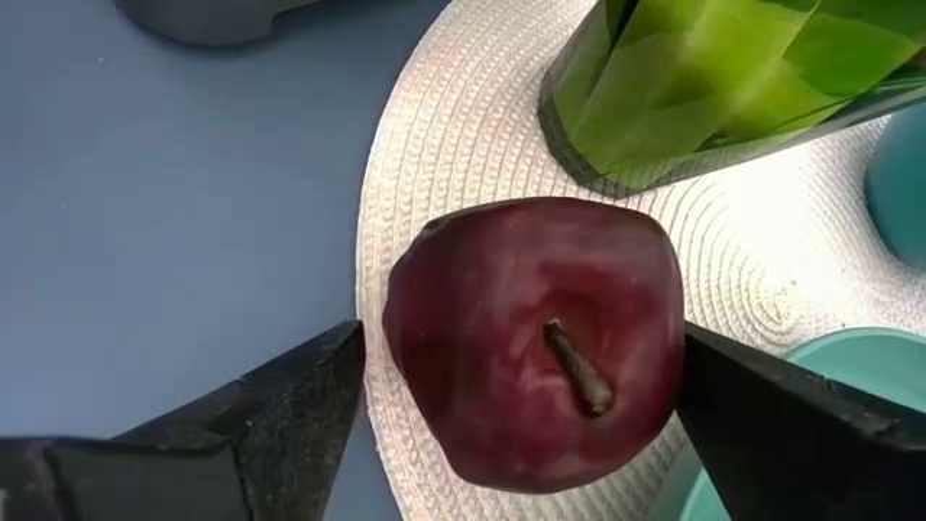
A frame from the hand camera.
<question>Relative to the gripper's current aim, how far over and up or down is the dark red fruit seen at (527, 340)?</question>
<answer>0.1 cm right and 1.5 cm up, roughly.</answer>
